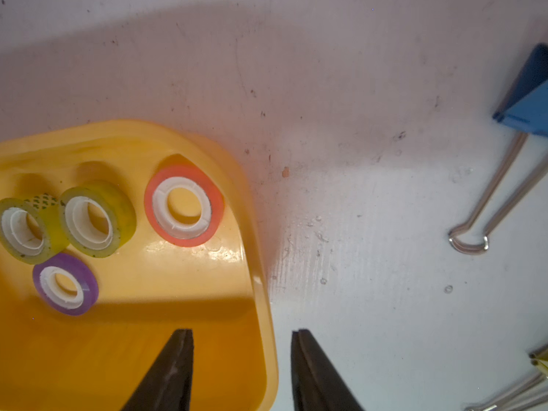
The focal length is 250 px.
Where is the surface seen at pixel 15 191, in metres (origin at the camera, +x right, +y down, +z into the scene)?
(-0.195, -0.010, 0.166)

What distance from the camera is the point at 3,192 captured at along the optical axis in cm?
16.8

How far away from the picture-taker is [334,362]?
0.20 metres

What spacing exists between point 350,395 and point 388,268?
122mm

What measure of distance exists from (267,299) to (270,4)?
13.5cm

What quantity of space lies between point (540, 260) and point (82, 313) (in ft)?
1.07

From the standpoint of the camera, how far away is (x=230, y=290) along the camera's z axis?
0.18 m

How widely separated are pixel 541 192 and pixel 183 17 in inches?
8.41

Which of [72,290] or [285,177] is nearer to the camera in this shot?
[285,177]

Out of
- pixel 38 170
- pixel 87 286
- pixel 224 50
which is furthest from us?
pixel 87 286

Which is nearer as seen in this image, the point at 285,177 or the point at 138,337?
the point at 285,177

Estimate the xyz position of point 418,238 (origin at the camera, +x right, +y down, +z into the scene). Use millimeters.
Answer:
(88, 19, 163)

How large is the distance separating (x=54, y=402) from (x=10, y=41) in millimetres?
220

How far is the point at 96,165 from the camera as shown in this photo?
0.514 feet

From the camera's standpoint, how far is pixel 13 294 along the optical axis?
7.58 inches

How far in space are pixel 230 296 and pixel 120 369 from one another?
0.09 meters

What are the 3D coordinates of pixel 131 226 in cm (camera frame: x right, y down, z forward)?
(-10.0, 1.4, 16.2)

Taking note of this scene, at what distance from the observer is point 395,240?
0.16 meters

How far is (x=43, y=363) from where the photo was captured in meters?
0.17

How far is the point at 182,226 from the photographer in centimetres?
16.2

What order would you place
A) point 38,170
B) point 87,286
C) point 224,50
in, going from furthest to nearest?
point 87,286 → point 38,170 → point 224,50

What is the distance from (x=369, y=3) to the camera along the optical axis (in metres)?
0.12

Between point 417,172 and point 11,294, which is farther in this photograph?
point 11,294
